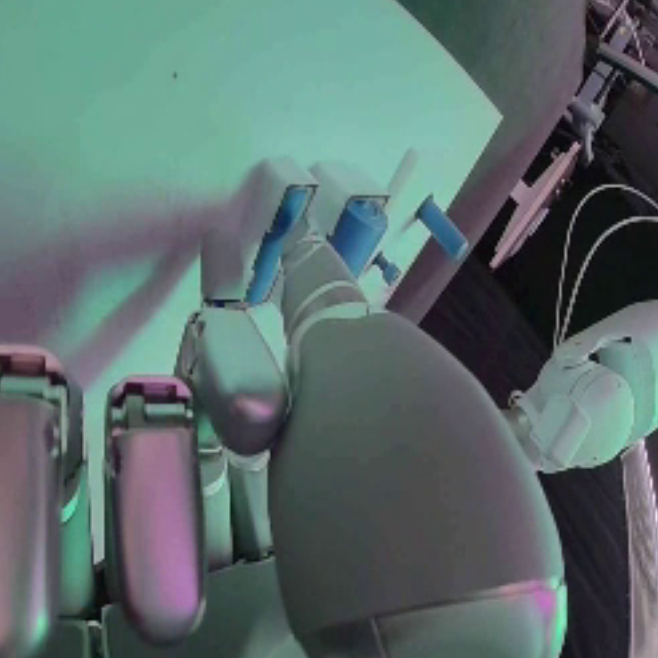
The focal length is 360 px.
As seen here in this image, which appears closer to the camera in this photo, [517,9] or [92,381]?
[92,381]

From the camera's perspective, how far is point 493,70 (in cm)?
22.6

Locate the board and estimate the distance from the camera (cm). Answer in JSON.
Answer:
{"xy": [108, 60], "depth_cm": 6.3}

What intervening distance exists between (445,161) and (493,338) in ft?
6.678

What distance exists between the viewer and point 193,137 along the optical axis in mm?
96

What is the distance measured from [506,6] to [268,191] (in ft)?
0.622

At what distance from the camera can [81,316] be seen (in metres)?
0.101

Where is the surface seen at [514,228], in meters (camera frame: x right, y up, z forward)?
(0.886, 0.382, 1.579)

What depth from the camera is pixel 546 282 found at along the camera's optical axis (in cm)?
240.4

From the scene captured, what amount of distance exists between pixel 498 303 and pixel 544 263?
42.6cm

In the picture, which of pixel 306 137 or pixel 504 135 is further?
pixel 504 135

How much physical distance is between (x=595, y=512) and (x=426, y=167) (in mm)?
2362

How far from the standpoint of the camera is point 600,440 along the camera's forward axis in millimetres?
285

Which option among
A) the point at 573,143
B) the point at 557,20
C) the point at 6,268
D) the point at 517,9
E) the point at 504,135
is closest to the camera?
the point at 6,268

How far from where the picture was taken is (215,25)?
78mm

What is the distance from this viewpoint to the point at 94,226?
8.7 cm

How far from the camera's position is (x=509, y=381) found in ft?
6.276

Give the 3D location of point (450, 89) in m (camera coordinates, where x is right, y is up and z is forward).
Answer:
(0.075, 0.114, 0.194)
